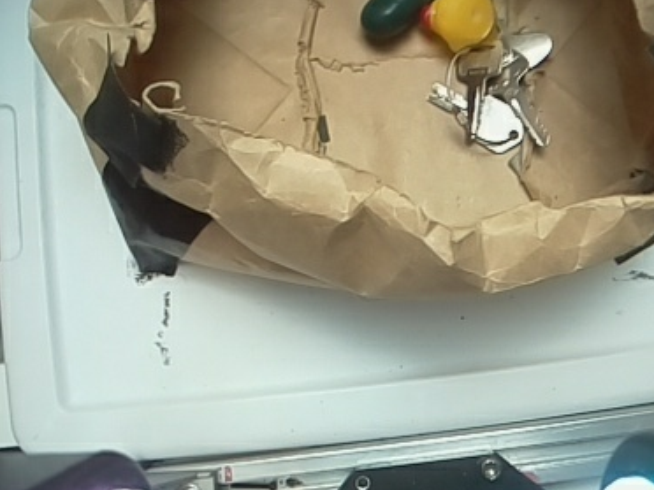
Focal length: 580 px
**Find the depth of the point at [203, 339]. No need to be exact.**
279 millimetres

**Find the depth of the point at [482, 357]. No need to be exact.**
266 millimetres

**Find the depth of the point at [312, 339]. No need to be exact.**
274 millimetres

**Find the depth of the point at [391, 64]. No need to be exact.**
288 millimetres

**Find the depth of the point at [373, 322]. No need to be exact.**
273 millimetres

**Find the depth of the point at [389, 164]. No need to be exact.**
282 millimetres

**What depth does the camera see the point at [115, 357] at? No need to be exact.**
282 millimetres

